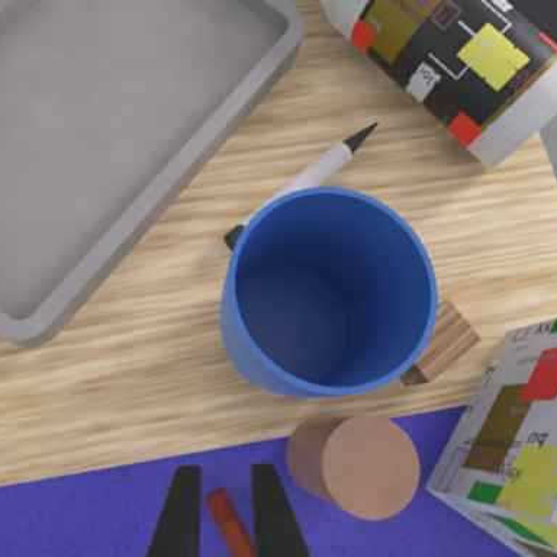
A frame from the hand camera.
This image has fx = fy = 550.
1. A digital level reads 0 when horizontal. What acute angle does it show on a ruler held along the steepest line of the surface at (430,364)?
0 degrees
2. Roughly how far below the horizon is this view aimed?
72 degrees
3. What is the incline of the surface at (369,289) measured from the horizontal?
86 degrees
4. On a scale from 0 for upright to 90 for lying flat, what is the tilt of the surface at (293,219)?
1 degree
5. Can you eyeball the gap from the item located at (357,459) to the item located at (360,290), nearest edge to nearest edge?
0.7 centimeters
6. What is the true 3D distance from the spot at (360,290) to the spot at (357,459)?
7.0 centimeters
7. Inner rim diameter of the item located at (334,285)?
6.0 centimeters
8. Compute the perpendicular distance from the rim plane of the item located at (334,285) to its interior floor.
7.1 centimeters
